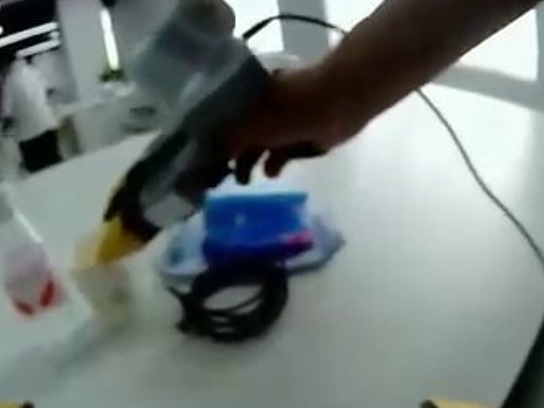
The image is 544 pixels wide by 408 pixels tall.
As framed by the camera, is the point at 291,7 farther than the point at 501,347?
Yes

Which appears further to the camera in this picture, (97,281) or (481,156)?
(481,156)

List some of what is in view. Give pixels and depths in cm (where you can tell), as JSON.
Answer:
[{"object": "black cable coil", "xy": [234, 304]}, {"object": "paper cup", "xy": [105, 284], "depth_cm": 29.1}, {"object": "water bottle", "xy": [22, 259]}]

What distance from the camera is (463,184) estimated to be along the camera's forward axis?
56.7 centimetres

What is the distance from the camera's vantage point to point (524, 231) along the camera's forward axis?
1.385 feet

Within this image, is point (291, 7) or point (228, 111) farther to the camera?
point (291, 7)

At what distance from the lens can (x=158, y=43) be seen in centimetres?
17.5

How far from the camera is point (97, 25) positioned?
4.682m

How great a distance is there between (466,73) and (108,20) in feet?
19.063

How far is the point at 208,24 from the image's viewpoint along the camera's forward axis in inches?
6.82

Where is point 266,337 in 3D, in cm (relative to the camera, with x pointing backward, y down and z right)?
(-30.1, 11.9, -0.4)

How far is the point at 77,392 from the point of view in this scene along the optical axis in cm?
24.2

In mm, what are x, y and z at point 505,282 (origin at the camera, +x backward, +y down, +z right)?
(-334, 76, 272)

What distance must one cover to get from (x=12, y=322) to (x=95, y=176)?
0.510 meters

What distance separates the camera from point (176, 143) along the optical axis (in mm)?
238

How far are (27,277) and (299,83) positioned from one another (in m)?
0.258

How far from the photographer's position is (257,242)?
1.315 feet

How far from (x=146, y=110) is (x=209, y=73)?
9.880 ft
